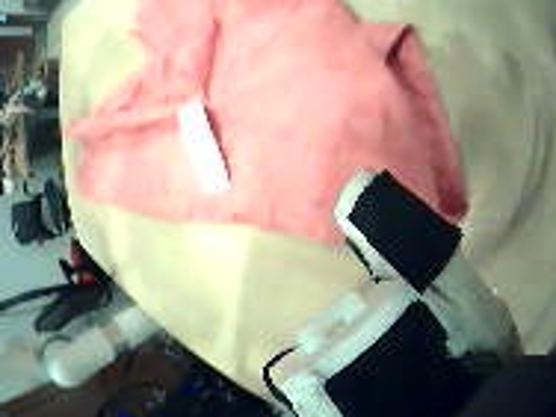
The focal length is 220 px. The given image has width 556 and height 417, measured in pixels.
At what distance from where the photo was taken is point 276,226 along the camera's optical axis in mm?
227

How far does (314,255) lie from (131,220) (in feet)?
1.131

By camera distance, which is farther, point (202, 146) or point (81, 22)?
point (81, 22)

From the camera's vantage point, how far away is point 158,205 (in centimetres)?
29.3

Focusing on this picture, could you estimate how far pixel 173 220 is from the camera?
0.290 m

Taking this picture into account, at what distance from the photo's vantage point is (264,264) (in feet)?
0.876

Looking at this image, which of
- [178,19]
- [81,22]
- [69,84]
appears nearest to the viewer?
[178,19]

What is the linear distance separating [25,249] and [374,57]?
254.7 cm

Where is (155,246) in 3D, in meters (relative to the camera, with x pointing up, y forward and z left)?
(-0.075, 0.357, 0.215)

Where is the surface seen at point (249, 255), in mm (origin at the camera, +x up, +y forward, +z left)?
(-58, 273, 32)

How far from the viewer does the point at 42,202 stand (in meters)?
1.349

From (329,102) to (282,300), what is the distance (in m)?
0.224

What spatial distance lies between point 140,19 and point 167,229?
33.6cm

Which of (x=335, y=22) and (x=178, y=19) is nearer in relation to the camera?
(x=335, y=22)

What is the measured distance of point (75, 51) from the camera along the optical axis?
310 mm

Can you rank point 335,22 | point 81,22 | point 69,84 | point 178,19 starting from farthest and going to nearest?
point 69,84 → point 81,22 → point 178,19 → point 335,22

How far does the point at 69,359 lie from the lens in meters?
0.270

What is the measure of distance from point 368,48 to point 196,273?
0.350 meters

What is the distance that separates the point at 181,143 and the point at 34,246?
2.317 meters

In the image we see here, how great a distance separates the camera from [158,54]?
215 millimetres

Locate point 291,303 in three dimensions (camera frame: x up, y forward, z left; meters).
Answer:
(-0.114, 0.270, -0.020)

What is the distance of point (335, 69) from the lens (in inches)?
6.58

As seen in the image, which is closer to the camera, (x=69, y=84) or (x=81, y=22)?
(x=81, y=22)
